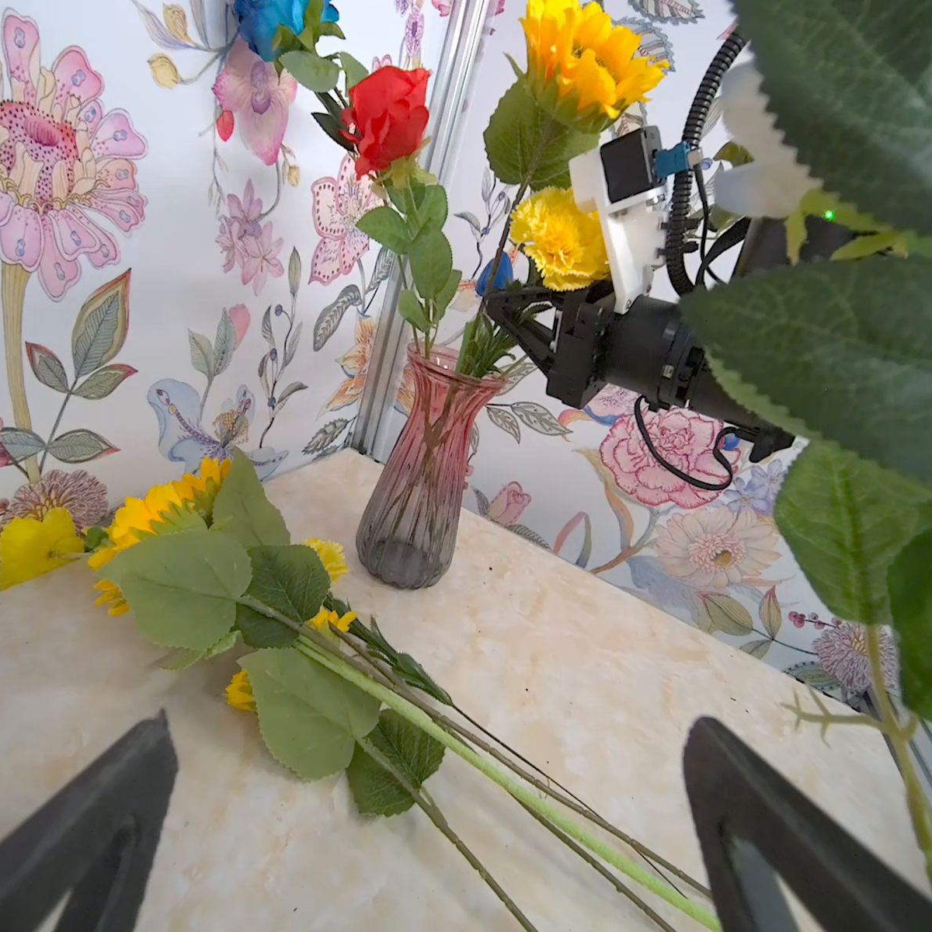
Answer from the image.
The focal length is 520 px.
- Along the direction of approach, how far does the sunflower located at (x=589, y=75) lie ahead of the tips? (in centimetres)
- About 27.9 cm
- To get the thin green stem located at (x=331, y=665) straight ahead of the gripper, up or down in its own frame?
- Down
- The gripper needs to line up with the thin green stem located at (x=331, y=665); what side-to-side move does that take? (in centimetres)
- Left 6.5 cm
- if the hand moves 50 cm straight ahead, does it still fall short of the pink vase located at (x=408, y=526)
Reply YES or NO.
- NO
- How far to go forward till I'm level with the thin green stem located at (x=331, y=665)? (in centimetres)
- About 18.5 cm
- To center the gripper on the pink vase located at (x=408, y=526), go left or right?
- Left
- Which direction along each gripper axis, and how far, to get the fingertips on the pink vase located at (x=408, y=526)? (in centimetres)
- Left 2.1 cm / down 20.2 cm / forward 36.4 cm
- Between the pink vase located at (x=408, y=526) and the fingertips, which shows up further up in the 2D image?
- The pink vase located at (x=408, y=526)
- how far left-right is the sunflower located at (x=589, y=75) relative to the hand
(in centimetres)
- Right 8.7 cm
